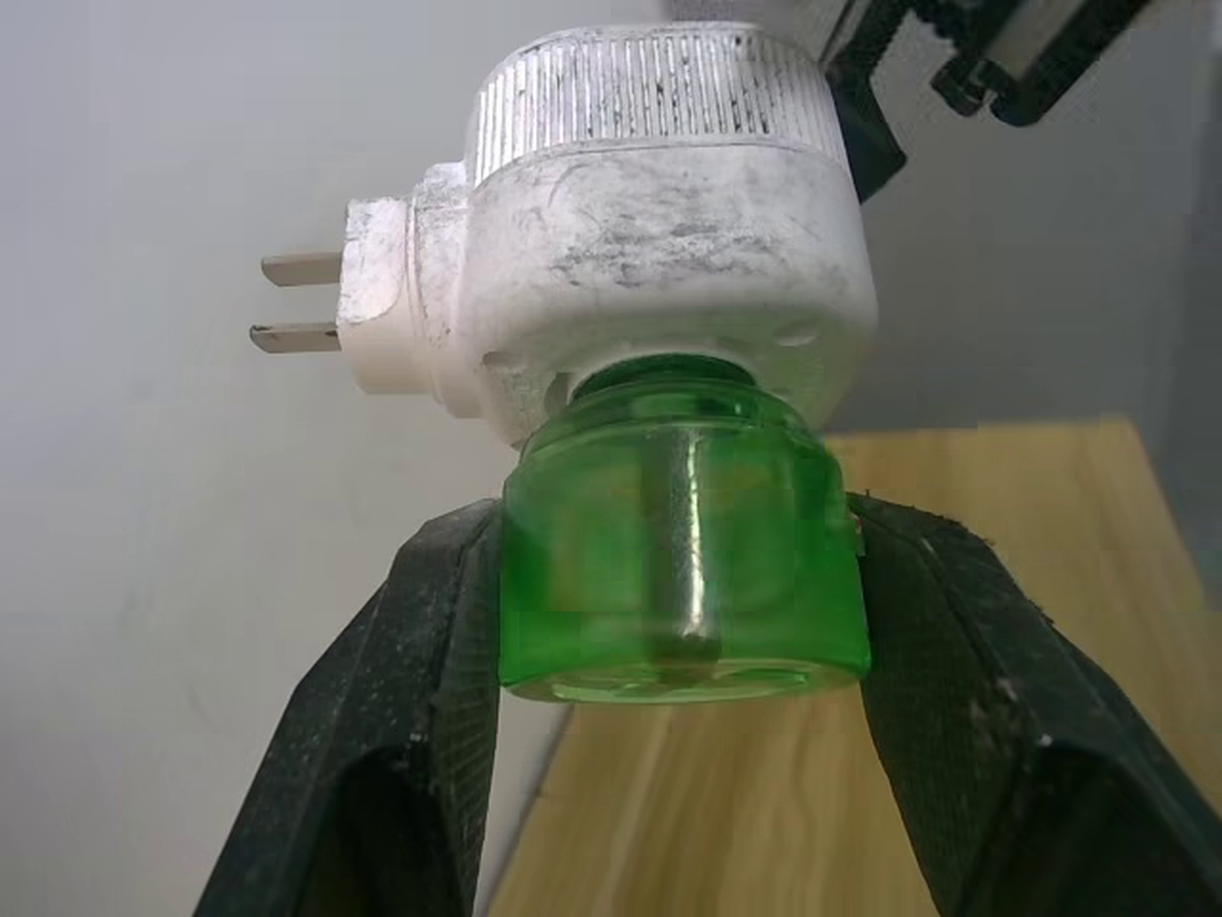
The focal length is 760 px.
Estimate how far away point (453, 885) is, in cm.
6.5
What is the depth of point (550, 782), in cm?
38.5
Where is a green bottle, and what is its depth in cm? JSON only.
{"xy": [678, 554], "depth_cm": 7.7}
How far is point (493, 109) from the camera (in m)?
0.094
